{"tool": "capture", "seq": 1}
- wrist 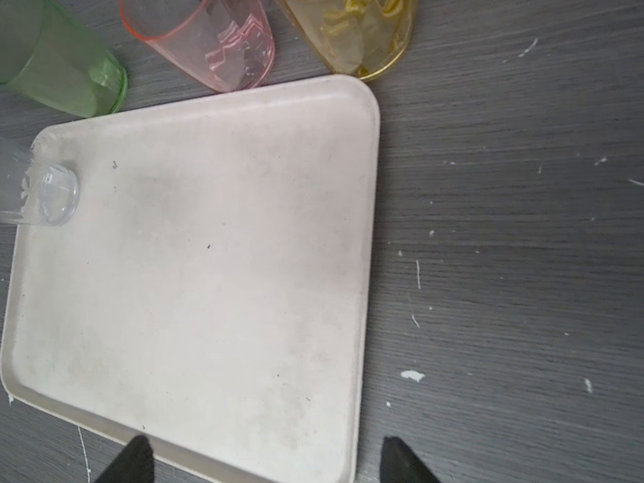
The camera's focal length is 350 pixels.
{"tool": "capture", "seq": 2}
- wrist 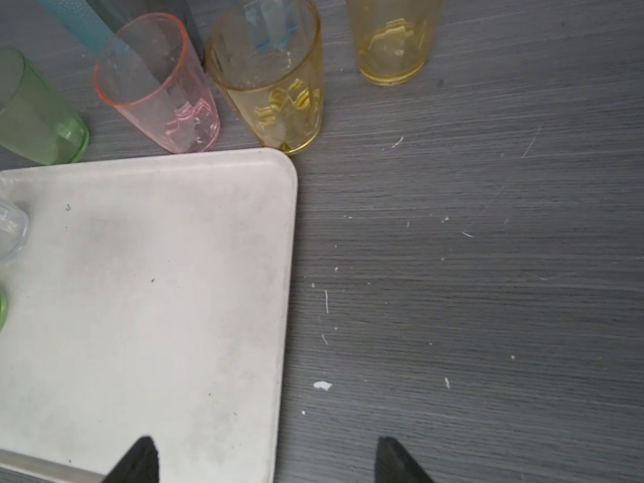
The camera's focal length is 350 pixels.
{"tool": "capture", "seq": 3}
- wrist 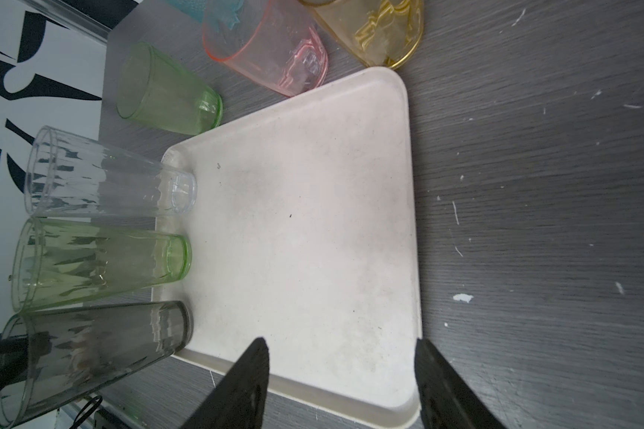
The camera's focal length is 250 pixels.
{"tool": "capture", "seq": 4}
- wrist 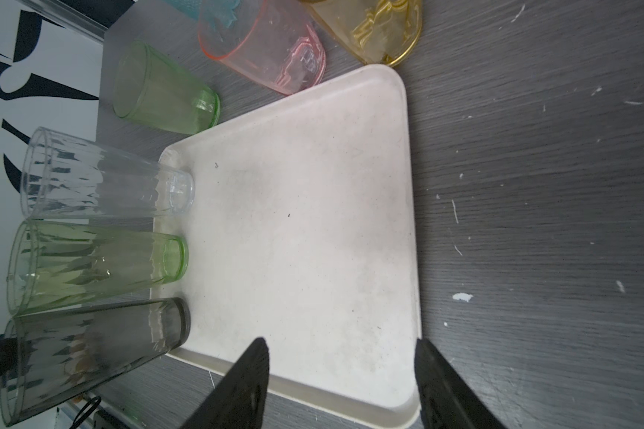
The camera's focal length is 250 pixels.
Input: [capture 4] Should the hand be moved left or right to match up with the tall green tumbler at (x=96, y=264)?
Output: left
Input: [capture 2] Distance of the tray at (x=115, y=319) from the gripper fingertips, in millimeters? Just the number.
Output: 258
